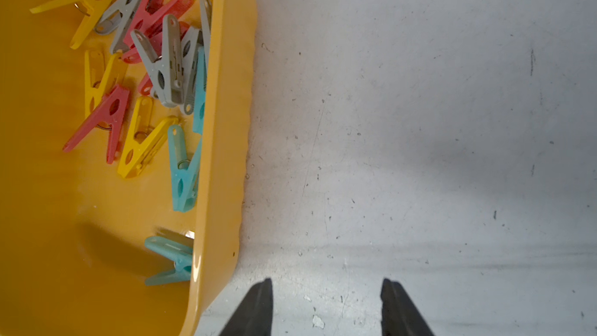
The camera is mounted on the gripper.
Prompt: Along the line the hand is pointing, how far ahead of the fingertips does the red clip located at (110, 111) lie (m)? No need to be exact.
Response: Around 0.14 metres

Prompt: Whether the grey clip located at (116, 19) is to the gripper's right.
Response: No

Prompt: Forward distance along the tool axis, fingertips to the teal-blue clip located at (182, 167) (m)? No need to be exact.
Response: Around 0.11 metres

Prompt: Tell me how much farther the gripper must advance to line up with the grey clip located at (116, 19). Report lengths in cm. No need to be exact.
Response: Around 17 centimetres

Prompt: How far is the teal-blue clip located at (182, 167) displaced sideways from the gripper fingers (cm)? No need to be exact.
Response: Left by 10 centimetres

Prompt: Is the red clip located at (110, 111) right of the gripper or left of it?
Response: Left

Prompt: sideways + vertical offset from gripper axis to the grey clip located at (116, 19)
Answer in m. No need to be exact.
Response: Left by 0.17 metres, up by 0.06 metres

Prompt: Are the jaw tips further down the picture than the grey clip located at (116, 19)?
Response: Yes

